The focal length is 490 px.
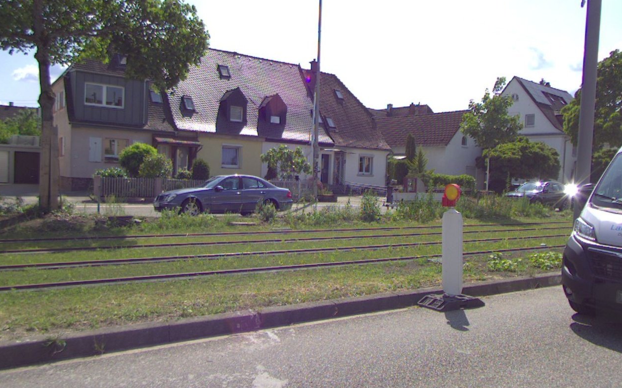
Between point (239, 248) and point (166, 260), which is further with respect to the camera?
point (239, 248)

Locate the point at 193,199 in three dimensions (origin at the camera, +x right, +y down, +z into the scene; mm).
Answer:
(-3691, 171, 15057)

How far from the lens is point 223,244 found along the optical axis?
10.3 metres

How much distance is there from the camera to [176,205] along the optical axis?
554 inches

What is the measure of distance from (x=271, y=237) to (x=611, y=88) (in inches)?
1201

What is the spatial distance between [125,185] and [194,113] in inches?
379

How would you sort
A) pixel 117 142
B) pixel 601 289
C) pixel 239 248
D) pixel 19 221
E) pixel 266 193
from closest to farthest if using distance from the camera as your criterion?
pixel 601 289
pixel 239 248
pixel 19 221
pixel 266 193
pixel 117 142

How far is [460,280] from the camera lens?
715 cm

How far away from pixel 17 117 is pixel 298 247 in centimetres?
6621

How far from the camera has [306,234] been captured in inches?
491

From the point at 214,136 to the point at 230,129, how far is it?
106 cm

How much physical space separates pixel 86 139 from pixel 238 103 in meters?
10.0

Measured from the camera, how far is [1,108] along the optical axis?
240ft

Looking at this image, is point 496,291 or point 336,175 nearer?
point 496,291

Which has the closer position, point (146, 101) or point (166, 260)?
point (166, 260)

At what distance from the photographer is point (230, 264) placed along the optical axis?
826 centimetres

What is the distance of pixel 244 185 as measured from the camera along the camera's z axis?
16147 mm

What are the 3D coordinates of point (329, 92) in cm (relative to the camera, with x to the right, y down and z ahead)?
(142, -782, 3892)

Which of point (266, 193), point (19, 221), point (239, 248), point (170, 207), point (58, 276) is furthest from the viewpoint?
point (266, 193)

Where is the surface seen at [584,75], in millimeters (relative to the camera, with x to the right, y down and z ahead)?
(5359, -2244, 9846)

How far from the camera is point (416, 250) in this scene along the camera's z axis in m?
10.8

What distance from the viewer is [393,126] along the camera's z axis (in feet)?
161

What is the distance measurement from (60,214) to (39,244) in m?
3.58
